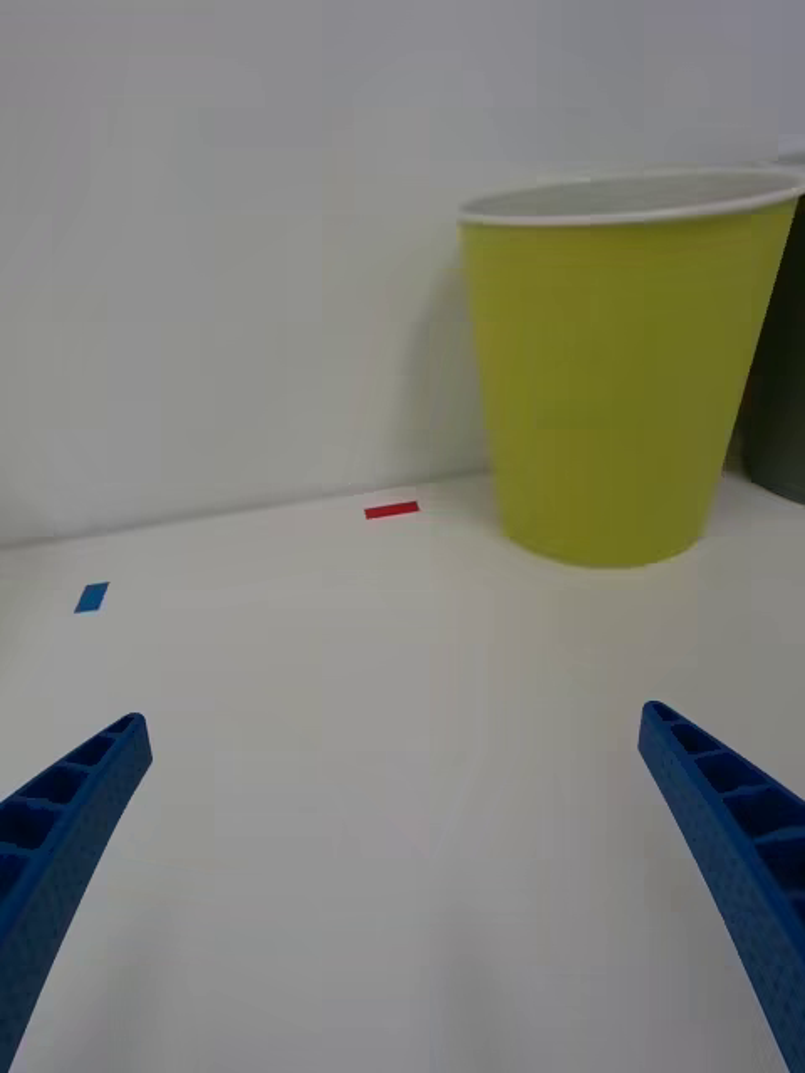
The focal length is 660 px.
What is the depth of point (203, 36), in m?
0.416
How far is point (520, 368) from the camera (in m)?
0.404
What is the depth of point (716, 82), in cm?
46.6
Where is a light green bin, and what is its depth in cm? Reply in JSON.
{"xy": [614, 369], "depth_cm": 37.6}
